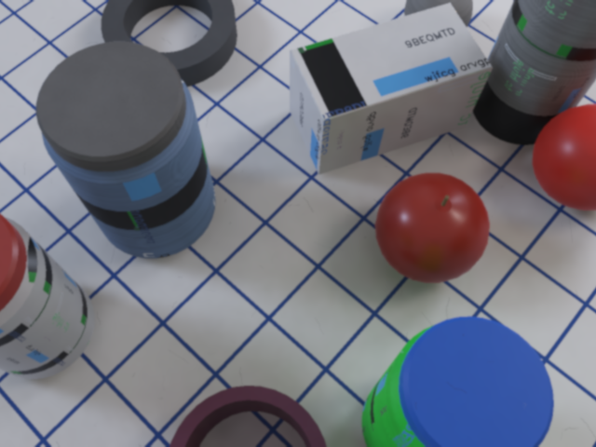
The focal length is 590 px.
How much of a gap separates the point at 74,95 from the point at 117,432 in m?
0.215

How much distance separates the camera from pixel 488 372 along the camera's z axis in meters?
0.258

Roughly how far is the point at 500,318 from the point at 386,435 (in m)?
0.155

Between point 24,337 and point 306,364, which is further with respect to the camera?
point 306,364

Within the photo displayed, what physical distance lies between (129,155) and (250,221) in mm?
149

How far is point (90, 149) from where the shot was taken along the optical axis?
1.019 ft

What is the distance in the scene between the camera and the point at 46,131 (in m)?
0.315

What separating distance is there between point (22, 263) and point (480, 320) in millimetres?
228

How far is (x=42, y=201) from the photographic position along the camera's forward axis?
1.479 ft

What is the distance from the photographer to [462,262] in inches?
14.95

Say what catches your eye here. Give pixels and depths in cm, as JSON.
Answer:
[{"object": "box", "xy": [385, 87], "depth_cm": 40.9}]

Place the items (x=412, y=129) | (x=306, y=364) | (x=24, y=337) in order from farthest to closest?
(x=412, y=129) → (x=306, y=364) → (x=24, y=337)

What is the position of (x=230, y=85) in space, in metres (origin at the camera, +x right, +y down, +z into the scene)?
(-0.057, -0.118, 0.500)

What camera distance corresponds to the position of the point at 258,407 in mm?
369

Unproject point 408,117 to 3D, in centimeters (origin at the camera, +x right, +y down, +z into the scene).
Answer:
(8.1, -7.8, 43.6)

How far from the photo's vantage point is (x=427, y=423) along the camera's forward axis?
249 millimetres

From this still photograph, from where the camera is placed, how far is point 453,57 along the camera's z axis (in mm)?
421
